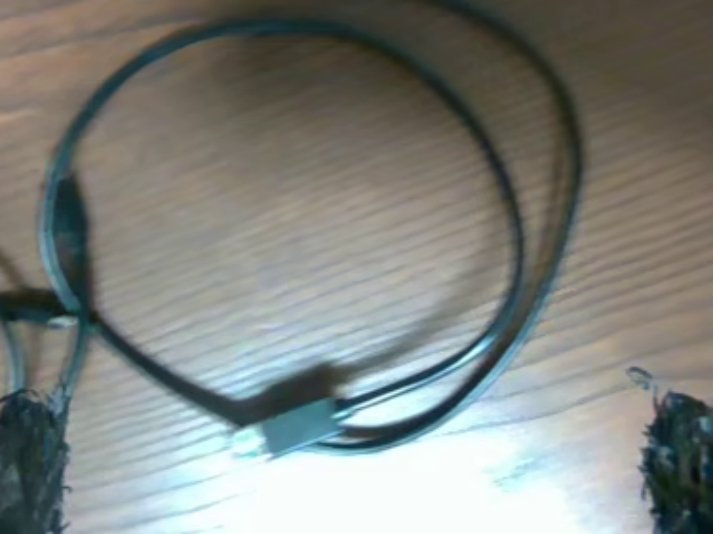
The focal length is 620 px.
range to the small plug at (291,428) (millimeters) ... 212
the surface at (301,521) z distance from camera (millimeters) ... 230
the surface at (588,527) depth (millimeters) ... 230
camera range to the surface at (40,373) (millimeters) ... 226
